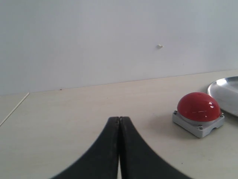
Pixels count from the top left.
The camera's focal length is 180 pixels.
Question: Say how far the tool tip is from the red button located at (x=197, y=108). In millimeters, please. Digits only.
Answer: 329

